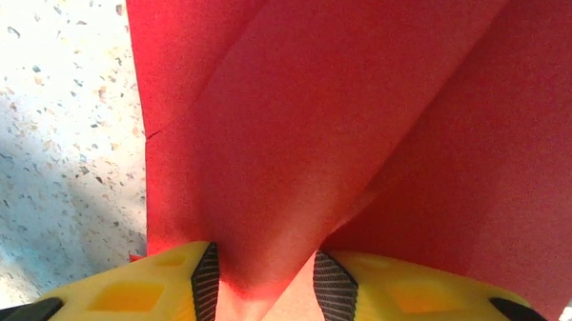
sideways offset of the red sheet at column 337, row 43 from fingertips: Right by 1.1 centimeters.
